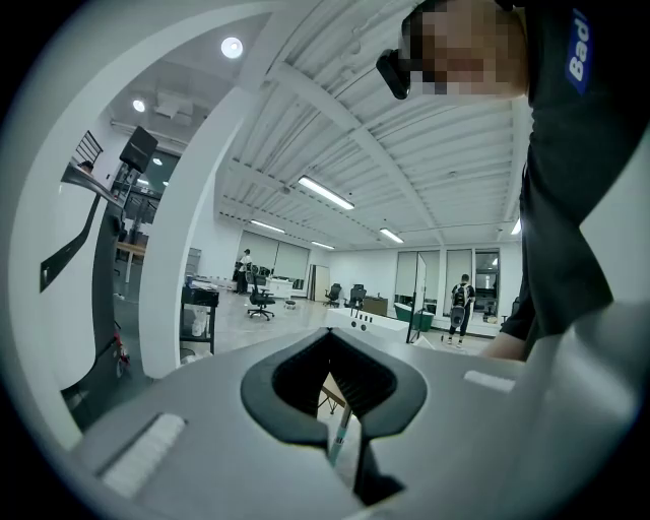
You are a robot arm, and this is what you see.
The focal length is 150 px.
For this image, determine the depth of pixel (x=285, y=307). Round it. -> I'd say 482 cm.
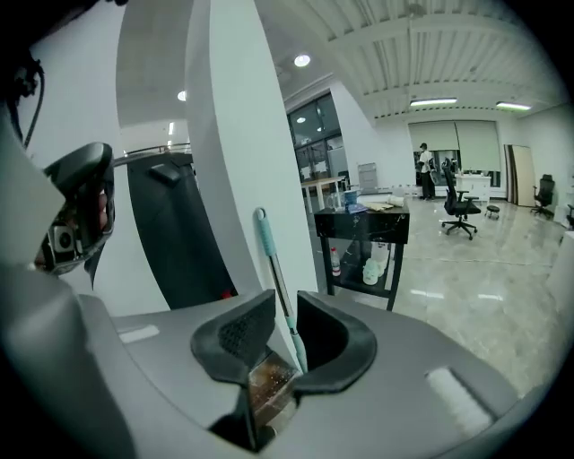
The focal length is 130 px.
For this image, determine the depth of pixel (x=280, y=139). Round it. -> I'd say 31 cm.
